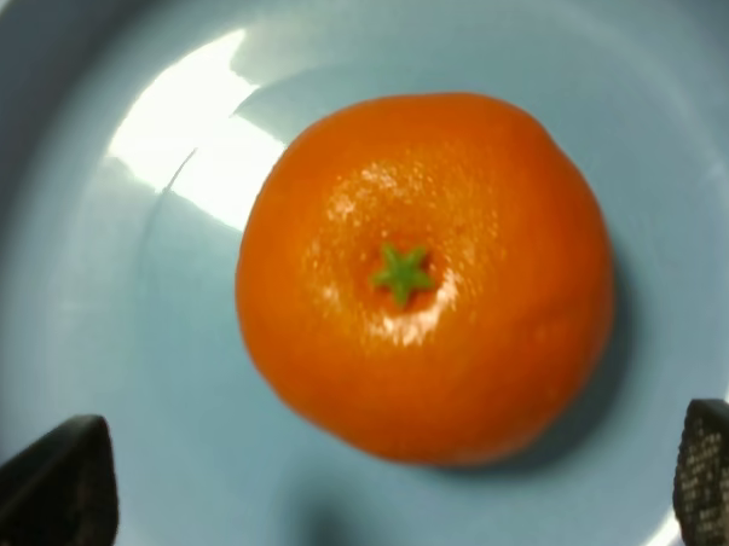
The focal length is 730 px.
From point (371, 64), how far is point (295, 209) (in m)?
0.07

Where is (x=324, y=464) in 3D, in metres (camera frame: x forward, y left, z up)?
(0.178, 0.010, -0.047)

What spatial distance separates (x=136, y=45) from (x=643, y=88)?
0.411 feet

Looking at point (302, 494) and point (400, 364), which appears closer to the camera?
point (400, 364)

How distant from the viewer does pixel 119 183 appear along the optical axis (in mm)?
190

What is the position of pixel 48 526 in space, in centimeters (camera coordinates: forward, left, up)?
(8.8, 3.8, -3.0)

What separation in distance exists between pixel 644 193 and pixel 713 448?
0.09m

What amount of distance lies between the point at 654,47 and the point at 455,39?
46 millimetres

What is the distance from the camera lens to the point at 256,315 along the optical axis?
0.14 meters

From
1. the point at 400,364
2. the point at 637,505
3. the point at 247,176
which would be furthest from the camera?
the point at 247,176

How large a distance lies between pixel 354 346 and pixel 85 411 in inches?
3.64

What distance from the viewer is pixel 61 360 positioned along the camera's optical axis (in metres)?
0.19

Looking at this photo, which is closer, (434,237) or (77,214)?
(434,237)

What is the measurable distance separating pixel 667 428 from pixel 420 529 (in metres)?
0.06

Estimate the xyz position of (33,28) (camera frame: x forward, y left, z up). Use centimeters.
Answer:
(17.4, 7.8, 5.8)

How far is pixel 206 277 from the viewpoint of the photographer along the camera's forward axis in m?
0.19

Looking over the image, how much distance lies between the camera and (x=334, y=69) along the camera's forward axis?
0.610 feet

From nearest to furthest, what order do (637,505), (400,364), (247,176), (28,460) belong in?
(28,460)
(400,364)
(637,505)
(247,176)

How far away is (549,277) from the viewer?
4.91 inches

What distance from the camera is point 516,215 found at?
0.12 meters

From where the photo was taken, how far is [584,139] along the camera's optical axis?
0.573 feet

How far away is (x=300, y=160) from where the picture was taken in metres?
0.14

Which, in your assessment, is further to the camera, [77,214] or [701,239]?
[77,214]
